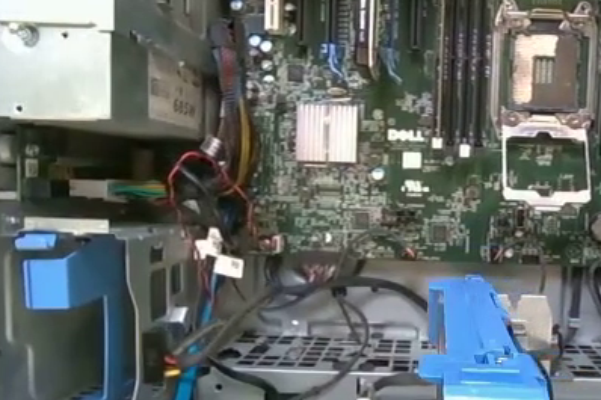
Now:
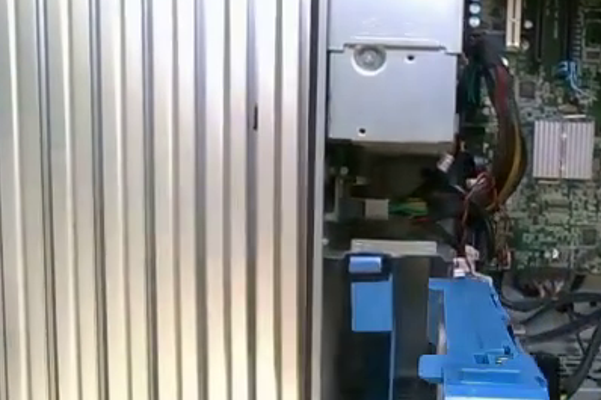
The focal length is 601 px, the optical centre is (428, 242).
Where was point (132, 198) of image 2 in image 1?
out of view
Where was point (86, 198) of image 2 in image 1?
out of view
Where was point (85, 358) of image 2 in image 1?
out of view
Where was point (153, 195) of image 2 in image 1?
out of view
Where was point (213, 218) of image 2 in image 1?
hidden
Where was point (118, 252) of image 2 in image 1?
out of view
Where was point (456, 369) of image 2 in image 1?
on the gripper
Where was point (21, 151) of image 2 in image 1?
out of view
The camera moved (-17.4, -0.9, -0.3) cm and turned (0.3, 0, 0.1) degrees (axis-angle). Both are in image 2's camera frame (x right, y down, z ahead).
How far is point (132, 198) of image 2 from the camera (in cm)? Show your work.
Match in image 1: out of view, so can't triangulate
Depth ≈ 48.4 cm
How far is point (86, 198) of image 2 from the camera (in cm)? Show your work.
Match in image 1: out of view, so can't triangulate
Depth ≈ 48.4 cm
